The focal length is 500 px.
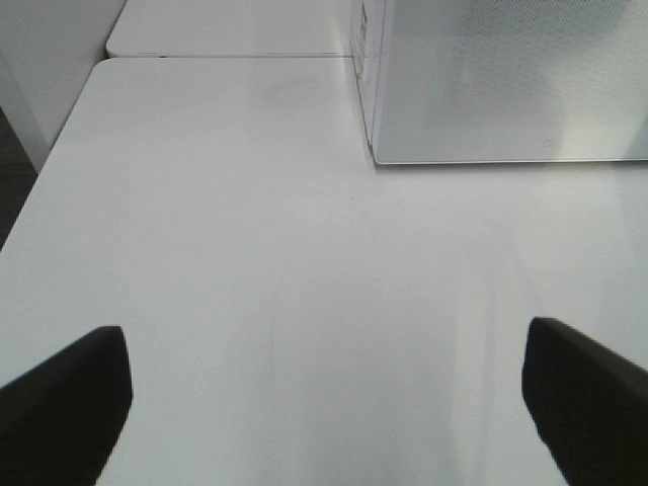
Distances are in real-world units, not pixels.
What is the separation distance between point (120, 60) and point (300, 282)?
45.7 centimetres

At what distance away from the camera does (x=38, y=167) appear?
1.892ft

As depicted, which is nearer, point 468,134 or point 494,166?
point 468,134

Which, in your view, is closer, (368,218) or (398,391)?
(398,391)

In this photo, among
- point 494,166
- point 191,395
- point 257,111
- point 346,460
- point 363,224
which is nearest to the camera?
point 346,460

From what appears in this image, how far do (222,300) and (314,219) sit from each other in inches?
4.88

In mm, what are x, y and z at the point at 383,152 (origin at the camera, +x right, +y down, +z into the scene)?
(63, -71, 517)

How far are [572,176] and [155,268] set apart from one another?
438 millimetres

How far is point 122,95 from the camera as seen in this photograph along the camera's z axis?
2.094 feet

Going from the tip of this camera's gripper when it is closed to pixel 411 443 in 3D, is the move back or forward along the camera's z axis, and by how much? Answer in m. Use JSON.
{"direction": "forward", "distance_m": 0.227}

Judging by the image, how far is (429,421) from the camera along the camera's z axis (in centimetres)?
35.8

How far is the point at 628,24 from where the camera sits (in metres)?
0.430

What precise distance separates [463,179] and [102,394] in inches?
18.83

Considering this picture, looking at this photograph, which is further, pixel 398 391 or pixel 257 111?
pixel 257 111

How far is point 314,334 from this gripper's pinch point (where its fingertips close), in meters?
0.291

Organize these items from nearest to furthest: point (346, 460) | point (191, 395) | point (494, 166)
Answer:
point (346, 460)
point (191, 395)
point (494, 166)

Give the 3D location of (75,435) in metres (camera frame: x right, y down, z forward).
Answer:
(-0.047, 0.041, 0.097)

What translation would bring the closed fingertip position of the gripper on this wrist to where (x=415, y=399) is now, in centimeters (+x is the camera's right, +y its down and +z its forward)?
(6.9, 10.0, 24.9)

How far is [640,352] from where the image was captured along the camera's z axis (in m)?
0.398

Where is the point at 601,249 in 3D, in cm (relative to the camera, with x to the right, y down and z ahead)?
(26.1, 2.7, 47.1)

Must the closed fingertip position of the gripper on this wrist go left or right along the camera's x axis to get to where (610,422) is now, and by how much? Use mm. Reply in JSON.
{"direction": "right", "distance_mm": 51}

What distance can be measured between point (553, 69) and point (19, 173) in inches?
22.65

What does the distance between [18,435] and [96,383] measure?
0.025 m

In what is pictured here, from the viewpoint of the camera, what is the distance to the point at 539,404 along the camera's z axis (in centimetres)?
11.5

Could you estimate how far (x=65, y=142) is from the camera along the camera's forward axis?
1.872ft

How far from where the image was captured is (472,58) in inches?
17.41

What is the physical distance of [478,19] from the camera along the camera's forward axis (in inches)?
16.39
